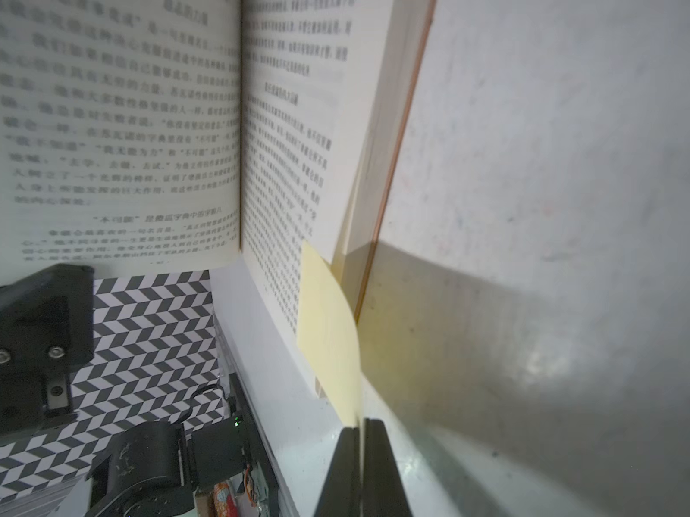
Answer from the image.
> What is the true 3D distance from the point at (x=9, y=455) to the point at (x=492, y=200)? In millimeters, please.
roughly 803 mm
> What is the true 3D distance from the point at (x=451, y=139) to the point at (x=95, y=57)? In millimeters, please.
roughly 147 mm
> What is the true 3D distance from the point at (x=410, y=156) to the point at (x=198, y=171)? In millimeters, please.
roughly 132 mm
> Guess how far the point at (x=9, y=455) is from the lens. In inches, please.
Looks like 18.3 in.
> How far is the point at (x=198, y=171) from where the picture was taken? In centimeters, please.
16.1 cm from the camera.
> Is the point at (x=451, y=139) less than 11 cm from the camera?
yes
